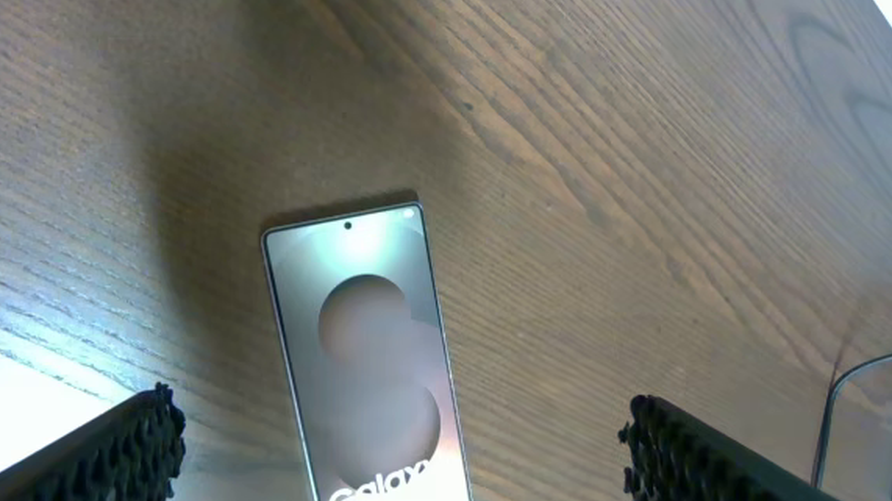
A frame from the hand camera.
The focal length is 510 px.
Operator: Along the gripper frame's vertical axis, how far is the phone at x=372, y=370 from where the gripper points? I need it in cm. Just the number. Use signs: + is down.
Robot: 8.7
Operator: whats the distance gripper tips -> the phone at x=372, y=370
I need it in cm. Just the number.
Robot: 14.8
